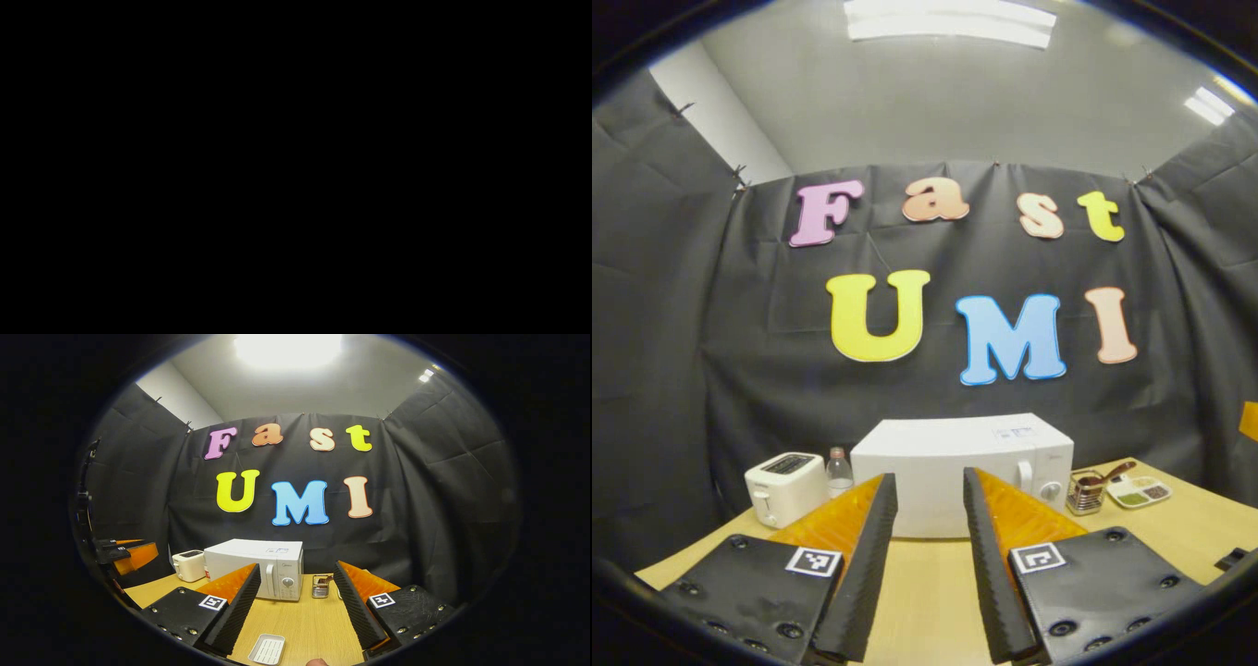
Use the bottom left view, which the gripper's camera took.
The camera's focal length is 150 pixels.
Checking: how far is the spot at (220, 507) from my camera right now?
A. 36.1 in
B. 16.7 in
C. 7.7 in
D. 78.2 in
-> A.
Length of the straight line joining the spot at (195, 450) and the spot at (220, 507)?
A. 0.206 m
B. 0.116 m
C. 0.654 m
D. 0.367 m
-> C.
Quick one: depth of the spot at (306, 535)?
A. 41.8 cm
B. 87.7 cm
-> B.
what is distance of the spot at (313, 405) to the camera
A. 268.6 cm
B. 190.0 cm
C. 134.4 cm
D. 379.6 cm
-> B.
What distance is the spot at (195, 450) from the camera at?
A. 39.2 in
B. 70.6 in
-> A.
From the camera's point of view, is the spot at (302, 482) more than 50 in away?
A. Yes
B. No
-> B.
